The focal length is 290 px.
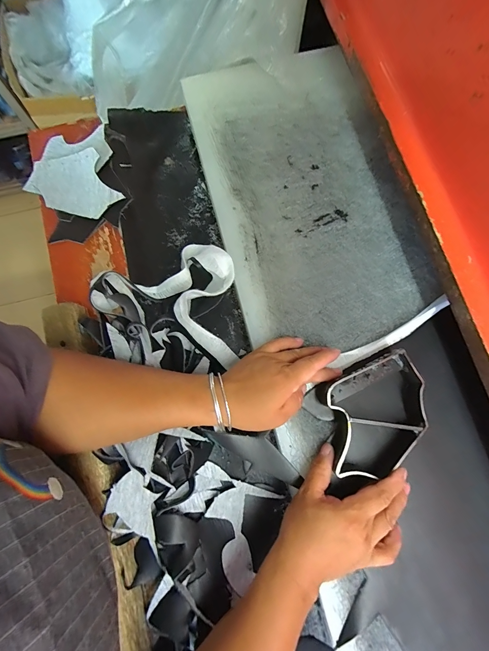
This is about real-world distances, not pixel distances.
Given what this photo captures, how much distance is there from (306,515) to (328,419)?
0.107m

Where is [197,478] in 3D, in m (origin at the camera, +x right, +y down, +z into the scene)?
(-0.059, 0.189, 0.355)

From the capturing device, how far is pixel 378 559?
0.295m

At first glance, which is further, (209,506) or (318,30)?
(318,30)

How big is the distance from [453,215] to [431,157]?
0.068 metres

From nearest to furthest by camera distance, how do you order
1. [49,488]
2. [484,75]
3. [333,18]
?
[49,488] → [484,75] → [333,18]

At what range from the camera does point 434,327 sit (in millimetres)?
376

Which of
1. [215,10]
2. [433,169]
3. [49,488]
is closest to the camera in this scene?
[49,488]

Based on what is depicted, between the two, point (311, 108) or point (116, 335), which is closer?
point (116, 335)

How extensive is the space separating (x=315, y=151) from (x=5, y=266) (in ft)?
6.237

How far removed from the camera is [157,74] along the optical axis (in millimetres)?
575

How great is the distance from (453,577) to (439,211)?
40.2 cm

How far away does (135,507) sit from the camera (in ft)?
1.040

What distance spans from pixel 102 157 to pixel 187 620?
0.581 metres

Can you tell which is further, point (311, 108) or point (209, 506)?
point (311, 108)

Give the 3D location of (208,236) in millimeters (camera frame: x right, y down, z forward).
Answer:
(-54, -132, 439)

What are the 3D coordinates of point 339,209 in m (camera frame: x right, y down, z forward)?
(0.131, -0.160, 0.412)

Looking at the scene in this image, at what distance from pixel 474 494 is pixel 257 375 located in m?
0.283

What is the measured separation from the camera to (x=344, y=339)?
37.4cm

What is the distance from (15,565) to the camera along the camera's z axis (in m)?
0.154

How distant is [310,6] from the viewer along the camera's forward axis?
0.465 metres

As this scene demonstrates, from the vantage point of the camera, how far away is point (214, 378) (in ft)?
1.062

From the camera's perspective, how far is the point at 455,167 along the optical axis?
1.007ft
